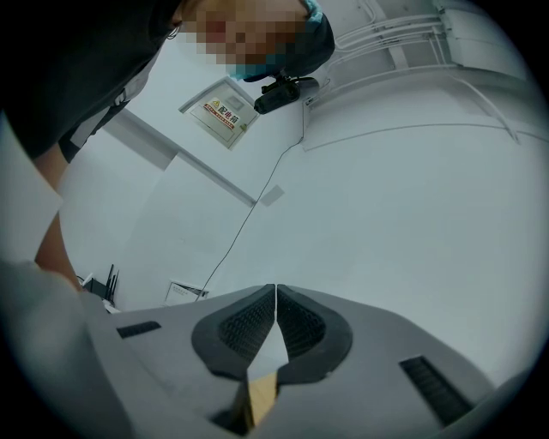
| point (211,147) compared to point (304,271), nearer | point (304,271) |
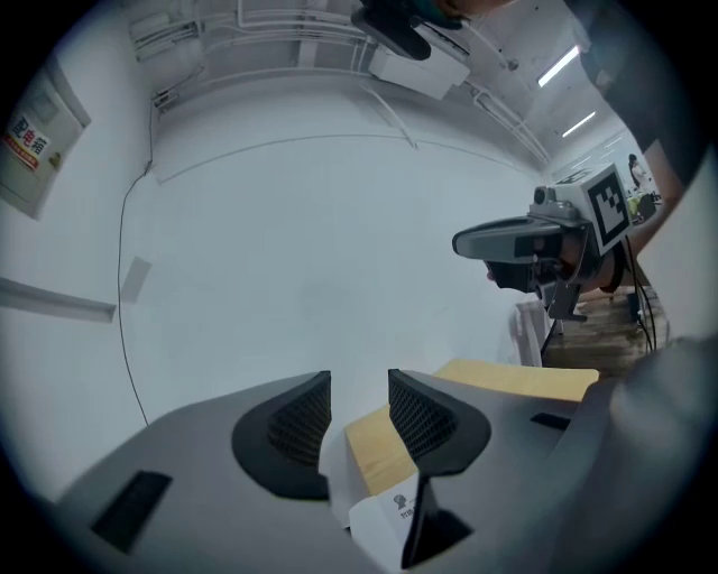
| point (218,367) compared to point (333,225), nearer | point (218,367) |
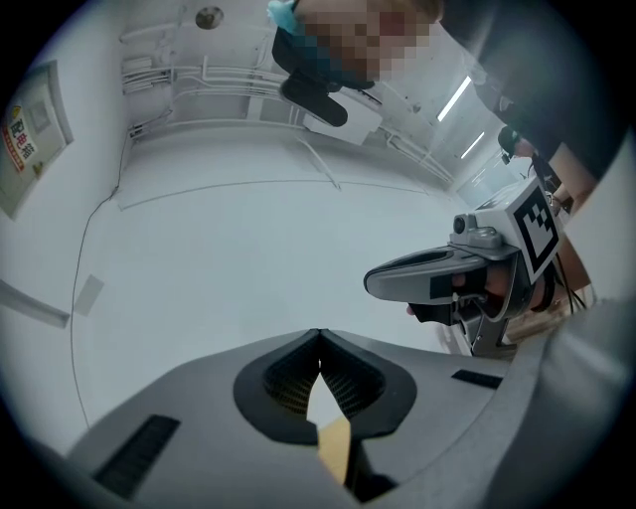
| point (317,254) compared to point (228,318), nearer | point (228,318) |
